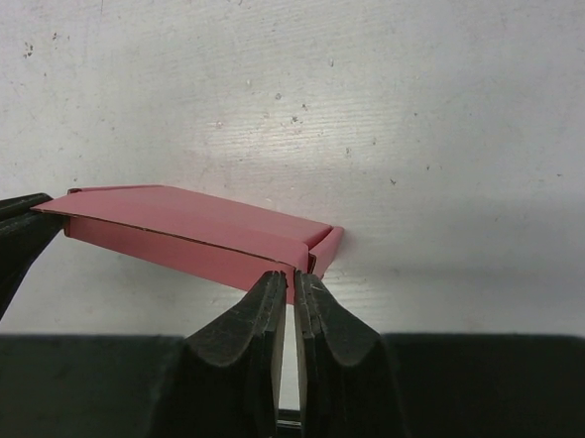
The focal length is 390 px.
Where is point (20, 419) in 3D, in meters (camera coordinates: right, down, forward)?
(-0.020, 0.015, 0.028)

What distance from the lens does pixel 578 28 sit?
0.649ft

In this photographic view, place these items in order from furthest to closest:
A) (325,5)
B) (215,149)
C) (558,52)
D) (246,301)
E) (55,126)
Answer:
(55,126), (215,149), (325,5), (558,52), (246,301)

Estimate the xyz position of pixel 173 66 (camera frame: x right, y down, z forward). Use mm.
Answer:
(-80, -101, 257)

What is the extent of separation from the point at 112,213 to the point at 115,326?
0.486 feet

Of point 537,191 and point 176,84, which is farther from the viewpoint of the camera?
point 176,84

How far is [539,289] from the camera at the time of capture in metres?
0.215

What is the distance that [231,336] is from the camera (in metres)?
0.080

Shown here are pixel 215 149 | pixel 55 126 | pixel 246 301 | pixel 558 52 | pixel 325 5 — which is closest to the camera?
pixel 246 301

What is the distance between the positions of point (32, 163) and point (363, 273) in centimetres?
26.0

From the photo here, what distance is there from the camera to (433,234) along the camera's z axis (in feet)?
0.743

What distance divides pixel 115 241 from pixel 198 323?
0.104 m

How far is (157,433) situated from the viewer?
0.030 m

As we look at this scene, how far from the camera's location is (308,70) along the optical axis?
235 mm

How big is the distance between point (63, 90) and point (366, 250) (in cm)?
24.4

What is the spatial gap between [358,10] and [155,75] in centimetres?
13.9

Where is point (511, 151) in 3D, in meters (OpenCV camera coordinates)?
(0.119, -0.037, 0.212)

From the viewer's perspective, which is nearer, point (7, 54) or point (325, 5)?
point (325, 5)

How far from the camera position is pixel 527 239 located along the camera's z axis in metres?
0.214

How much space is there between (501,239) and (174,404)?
0.224m

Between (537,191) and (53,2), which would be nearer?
(537,191)

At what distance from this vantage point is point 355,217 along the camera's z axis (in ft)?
0.777

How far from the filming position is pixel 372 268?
0.238 metres
